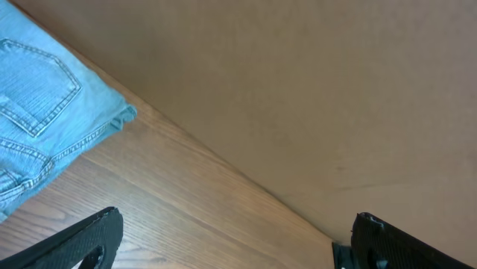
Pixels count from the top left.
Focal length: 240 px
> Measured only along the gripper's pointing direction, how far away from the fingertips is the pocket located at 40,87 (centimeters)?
28cm.
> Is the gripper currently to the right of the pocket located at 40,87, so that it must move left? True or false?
True.
